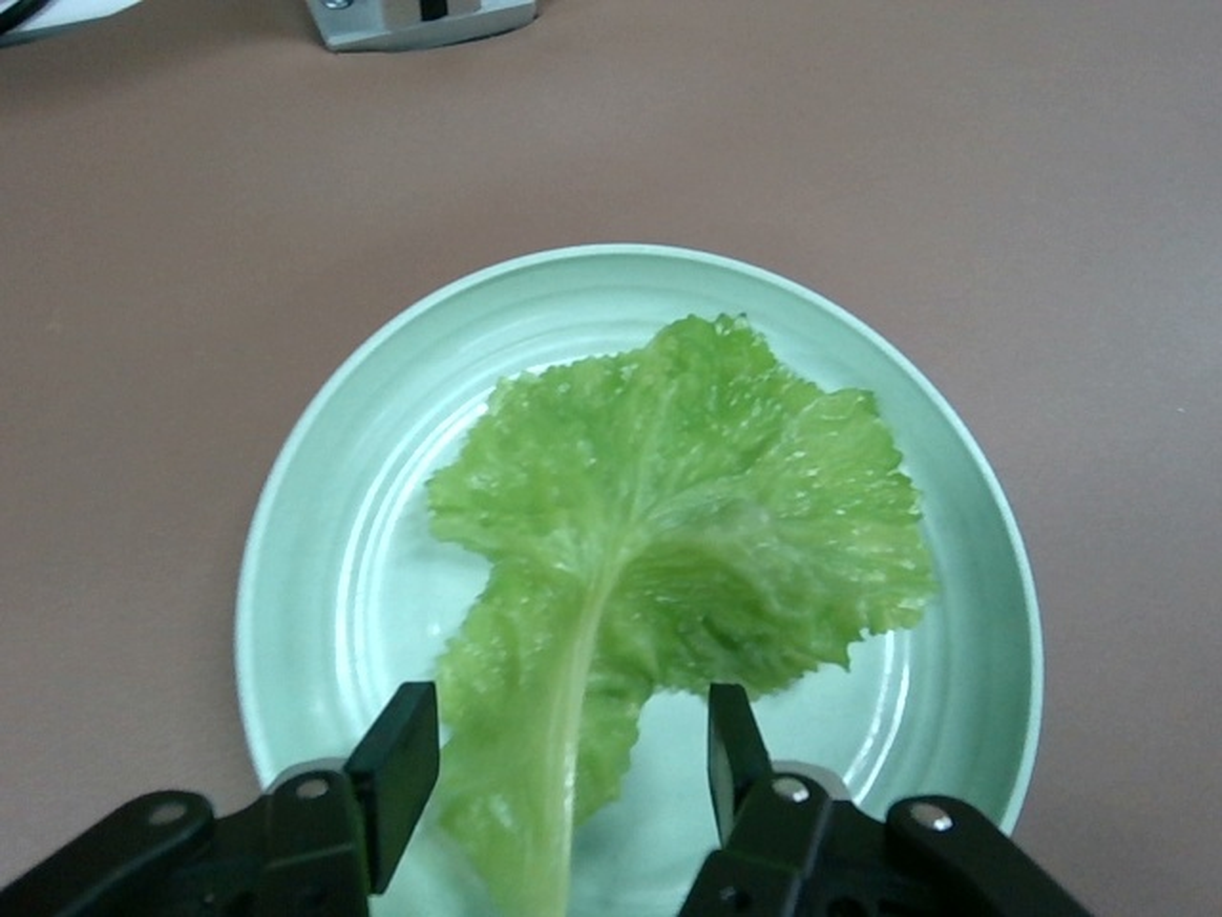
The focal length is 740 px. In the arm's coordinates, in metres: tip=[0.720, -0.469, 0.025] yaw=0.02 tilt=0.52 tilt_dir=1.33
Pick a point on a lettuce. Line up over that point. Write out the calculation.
Lettuce: pixel (694, 516)
Going straight down, the gripper lands at: (570, 746)
Offset right in the image ≈ 0.031 m
Offset up in the image ≈ 0.055 m
Image right, in the arm's axes = (cos(yaw), sin(yaw)) = (cos(0.02), sin(0.02)) = (1.000, 0.020)
Image up, in the arm's axes = (-sin(yaw), cos(yaw)) = (-0.020, 1.000)
Move = offset right × image right + offset up × image up = 0.031 × (1.000, 0.020) + 0.055 × (-0.020, 1.000) = (0.030, 0.056) m
Goal = tip + move = (0.720, -0.469) + (0.030, 0.056) = (0.750, -0.413) m
Distance to move = √(0.030² + 0.056²) = 0.064 m
Lined up before moving (within 0.02 m)? 0.064 ≥ 0.02, so no
